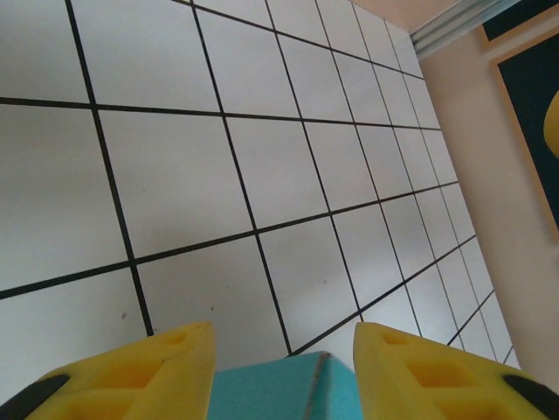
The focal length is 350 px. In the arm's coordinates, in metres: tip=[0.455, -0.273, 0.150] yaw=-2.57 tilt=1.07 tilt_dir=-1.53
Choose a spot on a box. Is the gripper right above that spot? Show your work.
Box: at (288, 389)
Going straight down, the gripper lands at: (111, 346)
Gap right in the image: about 0.021 m
Gap up in the image: about -0.015 m
Image right, in the arm's axes = (cos(yaw), sin(yaw)) = (cos(-2.57), sin(-2.57)) = (-0.841, -0.541)
Image up, in the arm's axes = (-sin(yaw), cos(yaw)) = (0.541, -0.841)
Move = gap right * image right + gap up * image up = 0.021 * (-0.841, -0.541) + (-0.015) * (0.541, -0.841) = (-0.026, 0.001) m
New position = tip + move = (0.455, -0.273) + (-0.026, 0.001) = (0.429, -0.272) m
Length of the move = sqrt((-0.026)^2 + 0.001^2) = 0.026 m
Lined up (within 0.02 m)? 0.026 >= 0.02, so no
